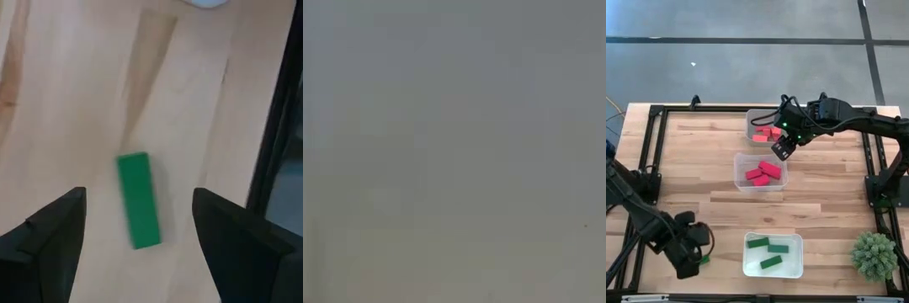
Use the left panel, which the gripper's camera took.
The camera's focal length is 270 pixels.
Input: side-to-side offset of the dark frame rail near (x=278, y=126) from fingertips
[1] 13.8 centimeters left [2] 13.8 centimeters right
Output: 2
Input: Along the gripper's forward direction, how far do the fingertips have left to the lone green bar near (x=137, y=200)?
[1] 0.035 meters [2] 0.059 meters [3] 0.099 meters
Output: 3
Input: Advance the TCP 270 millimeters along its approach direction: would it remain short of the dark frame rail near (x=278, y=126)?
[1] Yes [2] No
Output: 2
